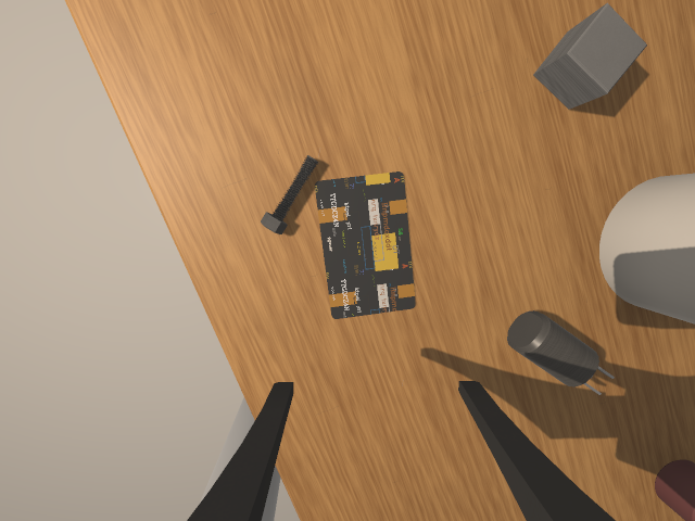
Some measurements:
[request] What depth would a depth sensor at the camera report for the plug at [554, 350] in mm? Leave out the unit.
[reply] 199
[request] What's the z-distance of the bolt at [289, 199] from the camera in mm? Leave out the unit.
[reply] 197
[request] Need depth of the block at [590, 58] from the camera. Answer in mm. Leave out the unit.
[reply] 176
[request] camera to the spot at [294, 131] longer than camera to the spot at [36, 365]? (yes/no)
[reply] No
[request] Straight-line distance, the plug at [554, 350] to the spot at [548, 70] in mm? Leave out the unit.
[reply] 158
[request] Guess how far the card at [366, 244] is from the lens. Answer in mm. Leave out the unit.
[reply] 213
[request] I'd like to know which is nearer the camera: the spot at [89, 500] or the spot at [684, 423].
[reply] spot at [684, 423]
